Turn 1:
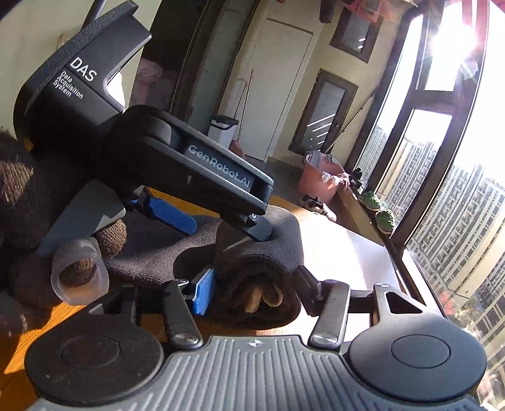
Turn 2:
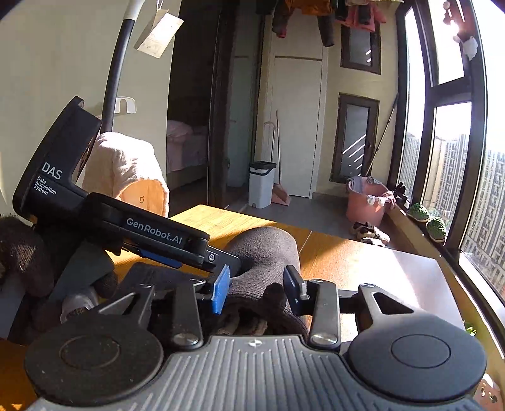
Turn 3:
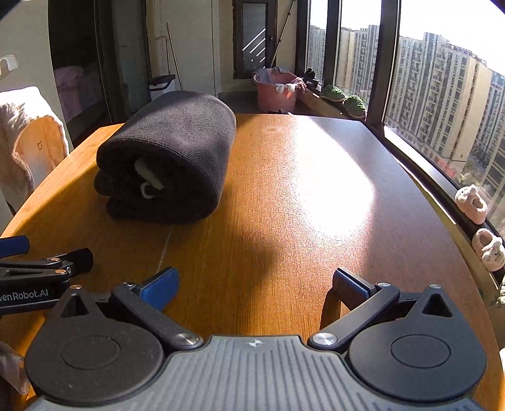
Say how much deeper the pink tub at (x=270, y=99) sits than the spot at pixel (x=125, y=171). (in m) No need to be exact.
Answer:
Around 1.6 m.
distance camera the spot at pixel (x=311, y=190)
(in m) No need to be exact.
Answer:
Around 0.2 m.
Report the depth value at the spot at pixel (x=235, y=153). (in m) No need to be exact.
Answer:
Around 0.3 m.
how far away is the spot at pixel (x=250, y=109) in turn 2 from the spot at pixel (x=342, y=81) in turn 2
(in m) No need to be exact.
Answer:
Around 1.1 m.
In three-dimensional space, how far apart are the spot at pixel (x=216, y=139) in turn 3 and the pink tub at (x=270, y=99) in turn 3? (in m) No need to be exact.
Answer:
Around 1.9 m.
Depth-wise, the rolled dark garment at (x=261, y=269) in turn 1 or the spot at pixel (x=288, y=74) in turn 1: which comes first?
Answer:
The rolled dark garment at (x=261, y=269) in turn 1.
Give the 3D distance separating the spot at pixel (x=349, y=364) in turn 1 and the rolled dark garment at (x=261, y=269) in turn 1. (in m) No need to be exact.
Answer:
Around 0.1 m.
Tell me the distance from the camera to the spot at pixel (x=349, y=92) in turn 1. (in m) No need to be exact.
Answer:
Around 2.2 m.
